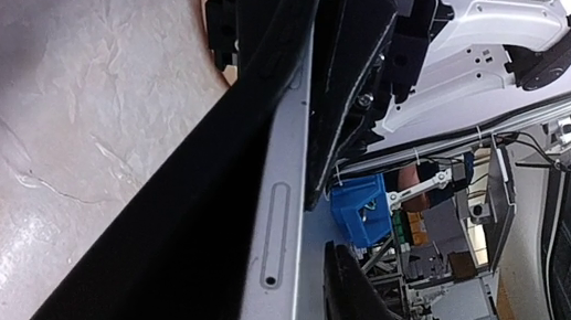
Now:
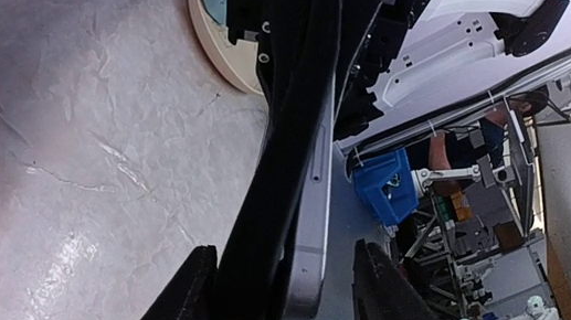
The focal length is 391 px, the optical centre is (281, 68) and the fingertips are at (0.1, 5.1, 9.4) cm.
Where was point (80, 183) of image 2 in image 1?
[79, 198]
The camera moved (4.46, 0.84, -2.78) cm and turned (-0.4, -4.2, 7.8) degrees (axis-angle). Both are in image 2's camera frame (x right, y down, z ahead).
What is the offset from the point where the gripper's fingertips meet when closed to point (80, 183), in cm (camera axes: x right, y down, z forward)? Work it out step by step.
In image 1: (79, 198)
Lens distortion: too large to triangulate
Depth by eye ≈ 22.1 cm
Right of the camera ≈ -13.0 cm
Down from the camera ≈ 7.4 cm
From the fingertips = (right, down, depth) - fingertips = (-13.0, 7.4, 22.1) - (0.1, 5.1, 9.4) = (-13.1, 2.3, 12.7) cm
Would the fingertips close on that exact spot? no
